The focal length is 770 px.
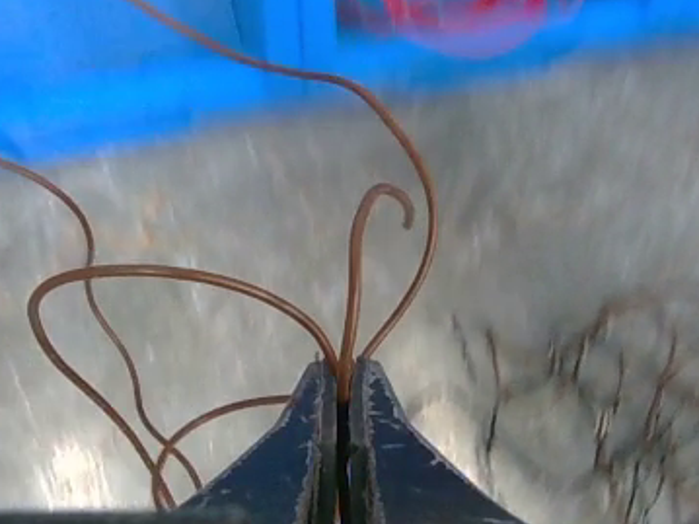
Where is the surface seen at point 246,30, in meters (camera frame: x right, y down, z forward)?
(-0.040, -0.091, 0.302)

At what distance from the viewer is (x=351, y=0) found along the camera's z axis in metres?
0.338

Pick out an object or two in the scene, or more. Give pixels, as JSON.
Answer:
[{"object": "single brown cable", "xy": [117, 273]}]

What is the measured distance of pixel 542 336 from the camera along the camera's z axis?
33.8 cm

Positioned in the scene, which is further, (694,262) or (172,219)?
(694,262)

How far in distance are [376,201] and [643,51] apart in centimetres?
15.1

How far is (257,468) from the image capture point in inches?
3.61

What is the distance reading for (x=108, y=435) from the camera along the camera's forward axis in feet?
1.003

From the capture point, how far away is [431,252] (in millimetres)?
332

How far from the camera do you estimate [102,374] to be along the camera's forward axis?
12.15 inches

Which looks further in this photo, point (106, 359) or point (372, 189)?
point (372, 189)

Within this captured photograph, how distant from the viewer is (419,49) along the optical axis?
287 millimetres

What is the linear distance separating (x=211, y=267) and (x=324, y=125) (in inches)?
3.11

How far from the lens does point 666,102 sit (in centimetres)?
36.2

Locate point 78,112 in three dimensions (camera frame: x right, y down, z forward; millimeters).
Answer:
(-94, -52, 267)

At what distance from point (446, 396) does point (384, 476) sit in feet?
0.800

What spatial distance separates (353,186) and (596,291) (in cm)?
12.0
